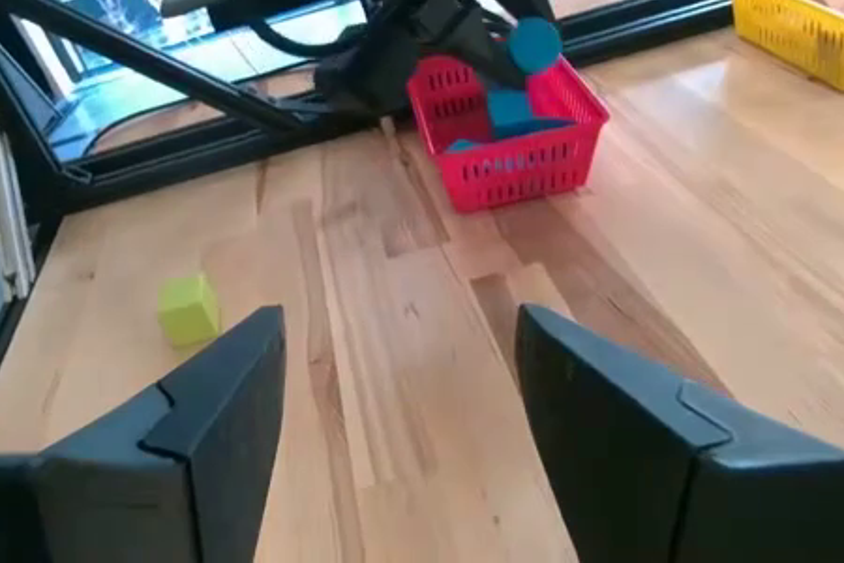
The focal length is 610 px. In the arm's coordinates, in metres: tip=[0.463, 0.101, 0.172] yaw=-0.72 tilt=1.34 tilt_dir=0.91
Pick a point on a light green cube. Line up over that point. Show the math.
Light green cube: at (190, 312)
Going straight down, the gripper lands: below the picture
Error right in the picture ~ -0.147 m
Error up in the picture ~ 0.193 m
Picture right, in the arm's axes = (cos(yaw), sin(yaw)) = (cos(-0.72), sin(-0.72)) = (0.752, -0.659)
Picture up, in the arm's axes = (-sin(yaw), cos(yaw)) = (0.659, 0.752)
Move = error right * picture right + error up * picture up = -0.147 * (0.752, -0.659) + 0.193 * (0.659, 0.752) = (0.017, 0.242) m
New position = tip + move = (0.463, 0.101) + (0.017, 0.242) = (0.480, 0.343) m
Distance to move = sqrt(0.017**2 + 0.242**2) = 0.243 m
Already lined up (within 0.02 m)? 0.243 >= 0.02, so no
